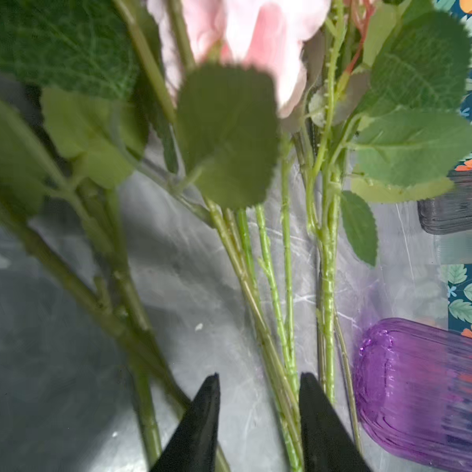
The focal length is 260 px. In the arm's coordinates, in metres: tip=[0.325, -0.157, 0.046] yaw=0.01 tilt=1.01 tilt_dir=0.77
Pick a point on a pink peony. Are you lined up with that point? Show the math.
Pink peony: at (260, 30)
Spot straight below the gripper: (202, 371)
Offset right in the picture ~ -0.026 m, after correcting for the viewing angle (in raw pixels, the point is right of the landing spot)
Offset up in the picture ~ 0.103 m
Picture right, in the arm's axes = (cos(yaw), sin(yaw)) = (cos(0.01), sin(0.01)) = (1.000, 0.010)
Picture up, in the arm's axes = (-sin(yaw), cos(yaw)) = (-0.010, 1.000)
Move = offset right * picture right + offset up * picture up = -0.026 * (1.000, 0.010) + 0.103 * (-0.010, 1.000) = (-0.027, 0.103) m
Goal = tip + move = (0.325, -0.157) + (-0.027, 0.103) = (0.298, -0.054) m
Distance to move = sqrt((-0.027)**2 + 0.103**2) = 0.106 m
Lined up (within 0.02 m)? 0.106 >= 0.02, so no
